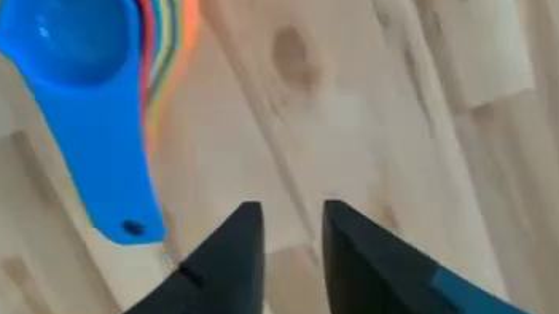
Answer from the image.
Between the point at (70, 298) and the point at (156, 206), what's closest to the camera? That would be the point at (156, 206).
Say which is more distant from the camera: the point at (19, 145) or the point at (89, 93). The point at (19, 145) is further.
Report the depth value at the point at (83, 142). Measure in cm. Around 21.1 cm.
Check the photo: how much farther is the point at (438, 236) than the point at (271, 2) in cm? Just about 4.2 cm.
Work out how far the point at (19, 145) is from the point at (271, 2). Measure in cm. 16.5 cm
